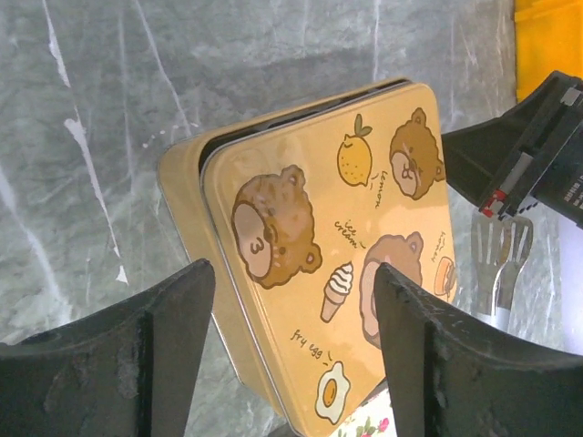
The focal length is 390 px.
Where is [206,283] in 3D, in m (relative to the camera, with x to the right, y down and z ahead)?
(-0.030, 0.023, 0.139)

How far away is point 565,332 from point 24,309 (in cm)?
73.7

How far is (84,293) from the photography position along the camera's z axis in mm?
218

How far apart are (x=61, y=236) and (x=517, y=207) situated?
275mm

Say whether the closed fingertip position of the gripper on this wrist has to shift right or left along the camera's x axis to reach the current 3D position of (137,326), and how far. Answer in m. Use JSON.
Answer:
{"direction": "left", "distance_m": 0.034}

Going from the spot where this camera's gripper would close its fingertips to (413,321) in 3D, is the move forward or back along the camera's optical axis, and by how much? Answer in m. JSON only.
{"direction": "back", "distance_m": 0.057}

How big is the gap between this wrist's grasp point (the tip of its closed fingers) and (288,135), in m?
0.085

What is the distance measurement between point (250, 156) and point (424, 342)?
13.4cm

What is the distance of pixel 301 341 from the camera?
0.219 m

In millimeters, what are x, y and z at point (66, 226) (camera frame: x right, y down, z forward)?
(-118, 4, 211)

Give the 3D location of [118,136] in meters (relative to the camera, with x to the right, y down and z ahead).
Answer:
(-0.096, -0.046, 0.223)

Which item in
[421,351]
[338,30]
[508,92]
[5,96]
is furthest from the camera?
[508,92]

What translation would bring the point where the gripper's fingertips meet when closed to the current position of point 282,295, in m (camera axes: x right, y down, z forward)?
(-0.005, 0.022, 0.060)

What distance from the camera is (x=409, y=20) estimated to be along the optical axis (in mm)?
355

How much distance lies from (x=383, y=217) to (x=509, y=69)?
1.132 feet

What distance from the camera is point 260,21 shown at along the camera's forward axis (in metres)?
0.269

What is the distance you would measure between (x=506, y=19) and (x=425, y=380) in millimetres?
516

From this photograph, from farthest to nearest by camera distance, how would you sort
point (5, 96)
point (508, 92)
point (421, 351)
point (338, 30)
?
1. point (508, 92)
2. point (338, 30)
3. point (5, 96)
4. point (421, 351)

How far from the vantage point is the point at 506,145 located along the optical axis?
0.885 ft

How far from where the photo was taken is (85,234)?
216mm

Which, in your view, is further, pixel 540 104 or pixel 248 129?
pixel 540 104

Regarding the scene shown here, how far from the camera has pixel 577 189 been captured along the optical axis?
23.7 cm

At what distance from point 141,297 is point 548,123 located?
258mm

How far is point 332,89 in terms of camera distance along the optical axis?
309 mm

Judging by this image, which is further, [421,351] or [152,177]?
[152,177]

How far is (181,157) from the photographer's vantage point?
0.202 m

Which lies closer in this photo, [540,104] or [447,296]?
[540,104]
